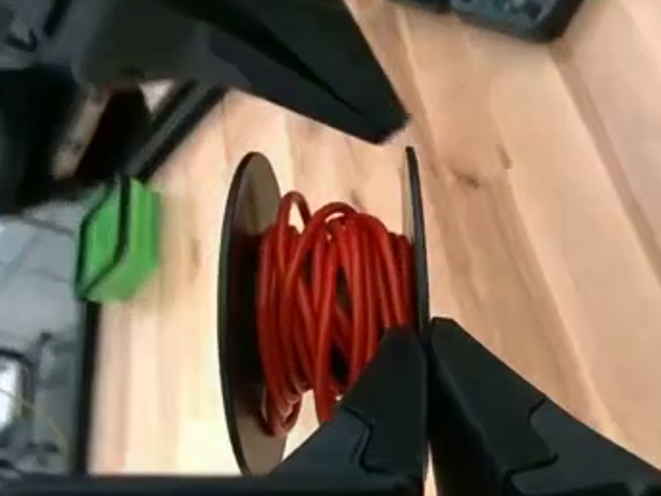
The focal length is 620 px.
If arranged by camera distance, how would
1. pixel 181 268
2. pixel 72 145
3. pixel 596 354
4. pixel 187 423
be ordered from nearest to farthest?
pixel 72 145
pixel 596 354
pixel 187 423
pixel 181 268

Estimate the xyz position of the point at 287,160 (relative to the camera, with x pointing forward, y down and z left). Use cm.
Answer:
(54.1, -7.5, 3.7)

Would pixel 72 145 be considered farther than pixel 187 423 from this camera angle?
No

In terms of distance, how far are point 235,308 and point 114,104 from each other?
0.357 ft

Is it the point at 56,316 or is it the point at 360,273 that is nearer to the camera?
the point at 360,273

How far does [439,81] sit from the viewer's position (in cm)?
42.0

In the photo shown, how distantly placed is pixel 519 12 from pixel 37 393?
3.080 metres

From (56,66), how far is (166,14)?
1.50 inches

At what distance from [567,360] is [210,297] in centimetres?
36.1

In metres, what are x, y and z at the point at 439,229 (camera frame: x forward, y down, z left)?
(0.379, -0.011, -0.067)

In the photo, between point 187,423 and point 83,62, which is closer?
point 83,62

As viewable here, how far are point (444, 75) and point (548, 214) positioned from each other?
0.143 metres

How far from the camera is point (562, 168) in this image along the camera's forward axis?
32.3 cm

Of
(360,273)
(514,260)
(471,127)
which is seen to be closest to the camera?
(360,273)

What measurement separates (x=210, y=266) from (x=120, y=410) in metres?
0.188

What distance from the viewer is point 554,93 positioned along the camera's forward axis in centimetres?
34.2

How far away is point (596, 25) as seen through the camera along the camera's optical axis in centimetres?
33.3

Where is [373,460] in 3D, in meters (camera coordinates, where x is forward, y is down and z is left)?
(0.061, 0.021, -0.004)

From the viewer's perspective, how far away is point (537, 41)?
1.171 ft

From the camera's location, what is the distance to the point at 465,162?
1.242 feet

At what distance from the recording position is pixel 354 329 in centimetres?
11.4

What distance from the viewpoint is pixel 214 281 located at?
57.5cm

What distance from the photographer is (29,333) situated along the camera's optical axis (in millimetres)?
3295
